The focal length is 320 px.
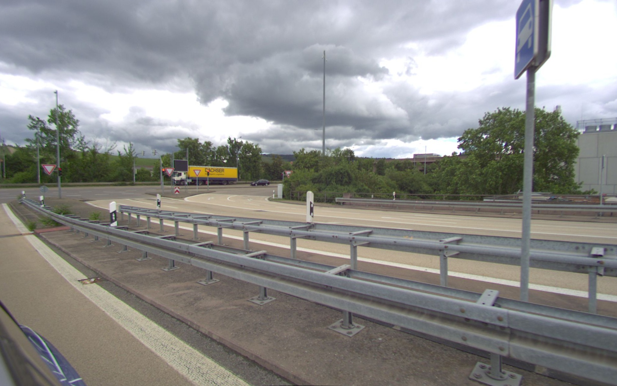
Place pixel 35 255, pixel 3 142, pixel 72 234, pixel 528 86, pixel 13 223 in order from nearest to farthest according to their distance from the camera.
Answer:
pixel 528 86, pixel 35 255, pixel 72 234, pixel 13 223, pixel 3 142

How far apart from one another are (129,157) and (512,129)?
6753 cm

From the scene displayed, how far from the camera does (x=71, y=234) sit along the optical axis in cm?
1073

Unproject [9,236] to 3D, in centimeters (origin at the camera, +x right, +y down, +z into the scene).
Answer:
(-1026, 151, 1119)

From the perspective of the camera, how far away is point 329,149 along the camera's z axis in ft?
190

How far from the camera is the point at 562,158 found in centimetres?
4461

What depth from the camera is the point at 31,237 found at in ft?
35.4

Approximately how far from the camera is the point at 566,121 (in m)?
45.7

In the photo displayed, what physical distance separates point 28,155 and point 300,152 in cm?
4730

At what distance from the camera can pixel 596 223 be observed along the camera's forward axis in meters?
13.0

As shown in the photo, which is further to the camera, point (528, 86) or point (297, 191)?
point (297, 191)

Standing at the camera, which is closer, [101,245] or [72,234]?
[101,245]

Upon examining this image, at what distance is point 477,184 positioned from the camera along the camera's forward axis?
45.3 metres

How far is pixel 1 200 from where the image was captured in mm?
32056

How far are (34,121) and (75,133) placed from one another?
604cm

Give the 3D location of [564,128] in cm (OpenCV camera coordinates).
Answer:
(3492, -829, 4297)

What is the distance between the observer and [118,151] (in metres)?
63.6

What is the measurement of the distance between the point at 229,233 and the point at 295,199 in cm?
2733

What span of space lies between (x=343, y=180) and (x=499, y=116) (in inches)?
1165

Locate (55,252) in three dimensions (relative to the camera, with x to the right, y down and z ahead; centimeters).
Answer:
(-625, 147, 806)

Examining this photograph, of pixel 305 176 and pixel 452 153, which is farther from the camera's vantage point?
pixel 452 153

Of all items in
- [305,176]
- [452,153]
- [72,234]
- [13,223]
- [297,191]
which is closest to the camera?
[72,234]

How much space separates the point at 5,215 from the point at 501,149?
53.2m
